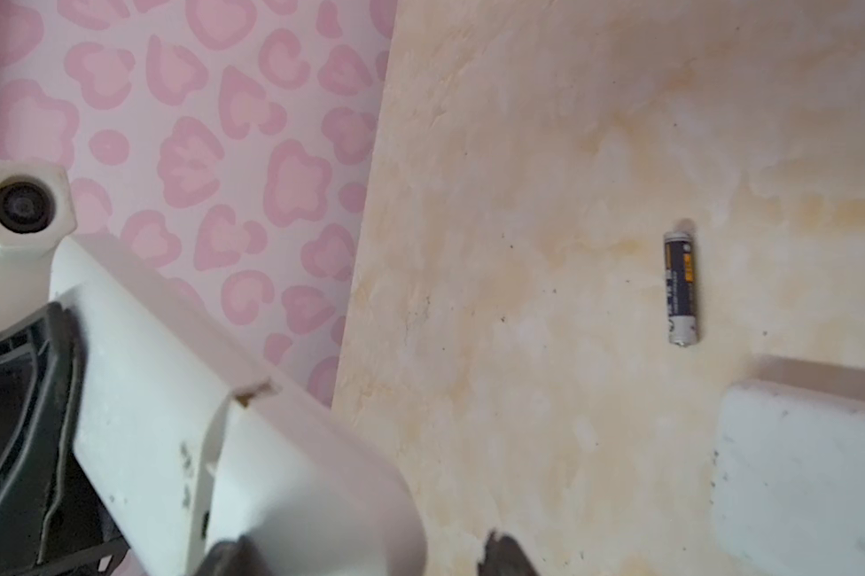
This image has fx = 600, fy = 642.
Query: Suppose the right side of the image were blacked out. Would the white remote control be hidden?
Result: yes
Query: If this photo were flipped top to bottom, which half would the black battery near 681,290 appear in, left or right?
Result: right
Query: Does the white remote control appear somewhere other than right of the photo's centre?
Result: no
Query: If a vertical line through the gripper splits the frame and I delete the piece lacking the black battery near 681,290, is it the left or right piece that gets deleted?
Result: left
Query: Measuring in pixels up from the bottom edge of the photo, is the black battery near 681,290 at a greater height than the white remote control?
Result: yes
